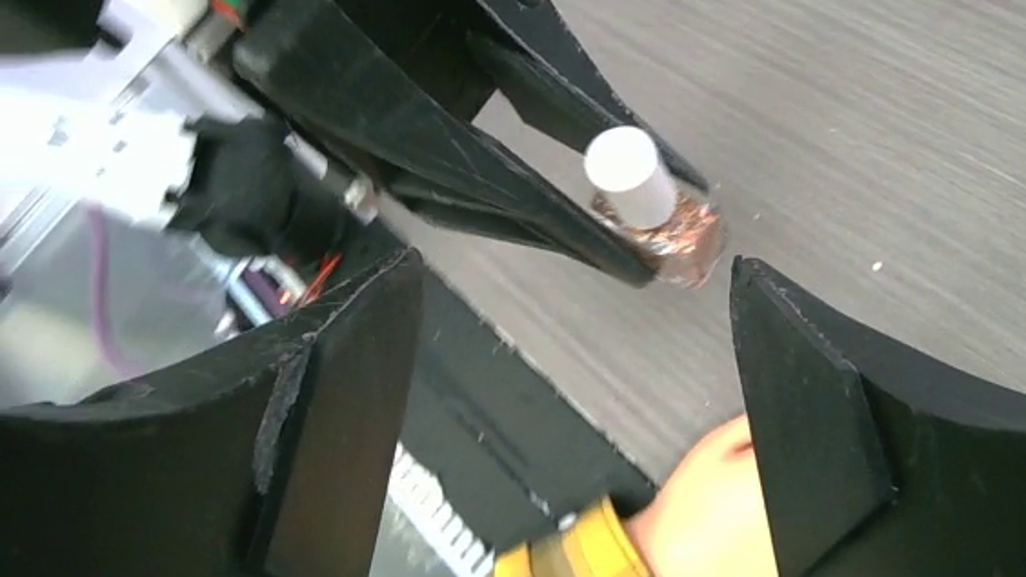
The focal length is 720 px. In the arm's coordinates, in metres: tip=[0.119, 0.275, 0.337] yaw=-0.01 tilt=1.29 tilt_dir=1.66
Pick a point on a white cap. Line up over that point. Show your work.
White cap: at (628, 173)
Going straight down, the gripper lands at: (752, 414)
Gap right in the picture ≈ 0.012 m (measured in the arm's xy plane; from this camera angle, the point appears left of the landing spot)
Gap up in the picture ≈ 0.022 m
Picture right, in the arm's axes = (cos(yaw), sin(yaw)) = (cos(-0.01), sin(-0.01)) = (1.000, -0.010)
Picture up, in the arm's axes = (-sin(yaw), cos(yaw)) = (0.010, 1.000)
Move = gap right * picture right + gap up * picture up = 0.012 * (1.000, -0.010) + 0.022 * (0.010, 1.000) = (0.012, 0.022) m
Goal = tip + move = (0.119, 0.275) + (0.012, 0.022) = (0.131, 0.297) m
Length of the move = sqrt(0.012^2 + 0.022^2) = 0.025 m
Already lined up (within 0.02 m)? 0.025 >= 0.02, so no
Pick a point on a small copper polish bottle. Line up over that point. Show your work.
Small copper polish bottle: at (657, 213)
Going straight down, the gripper lands at: (752, 414)
Gap right in the picture ≈ 0.014 m (measured in the arm's xy plane; from this camera angle, the point appears left of the landing spot)
Gap up in the picture ≈ 0.020 m
Picture right, in the arm's axes = (cos(yaw), sin(yaw)) = (cos(-0.01), sin(-0.01)) = (1.000, -0.010)
Picture up, in the arm's axes = (-sin(yaw), cos(yaw)) = (0.010, 1.000)
Move = gap right * picture right + gap up * picture up = 0.014 * (1.000, -0.010) + 0.020 * (0.010, 1.000) = (0.014, 0.020) m
Goal = tip + move = (0.119, 0.275) + (0.014, 0.020) = (0.133, 0.295) m
Length of the move = sqrt(0.014^2 + 0.020^2) = 0.024 m
Already lined up (within 0.02 m)? 0.024 >= 0.02, so no
